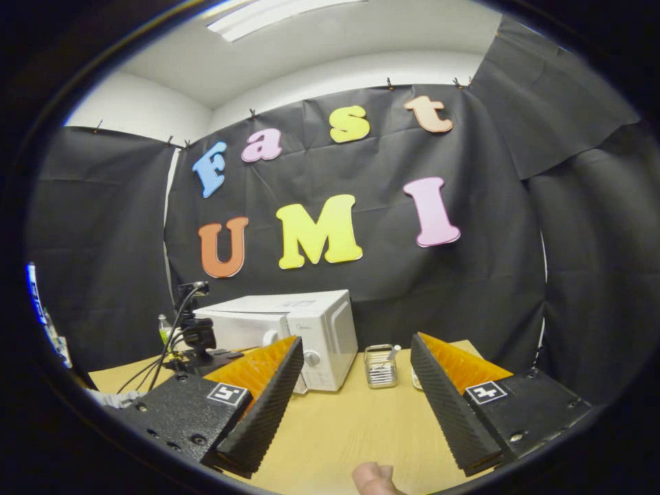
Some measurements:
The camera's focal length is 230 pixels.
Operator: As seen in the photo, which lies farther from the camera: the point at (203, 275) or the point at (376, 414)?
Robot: The point at (203, 275)
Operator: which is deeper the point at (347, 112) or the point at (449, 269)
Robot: The point at (347, 112)
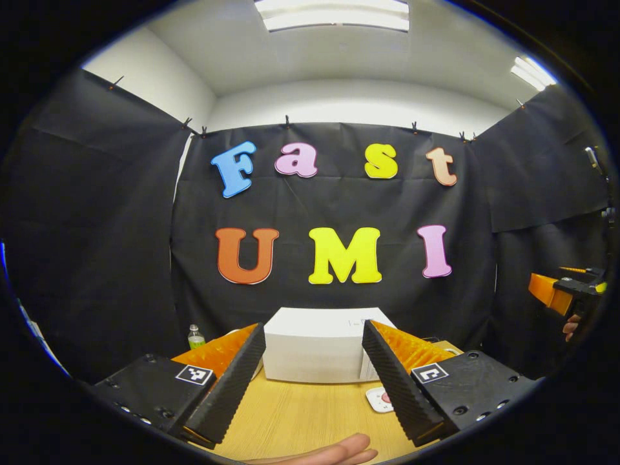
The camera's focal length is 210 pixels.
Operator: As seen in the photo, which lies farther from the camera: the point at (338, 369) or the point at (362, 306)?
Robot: The point at (362, 306)
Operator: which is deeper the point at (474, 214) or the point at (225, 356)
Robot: The point at (474, 214)
